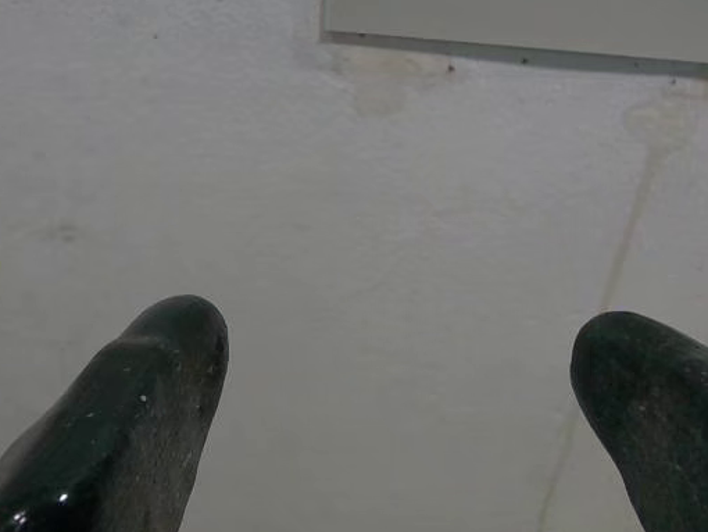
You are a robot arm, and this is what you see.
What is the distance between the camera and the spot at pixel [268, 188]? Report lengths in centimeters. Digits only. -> 43.5
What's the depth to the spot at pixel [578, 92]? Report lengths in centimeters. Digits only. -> 41.4
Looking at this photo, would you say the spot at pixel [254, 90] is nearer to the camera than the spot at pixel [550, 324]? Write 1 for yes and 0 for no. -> 1
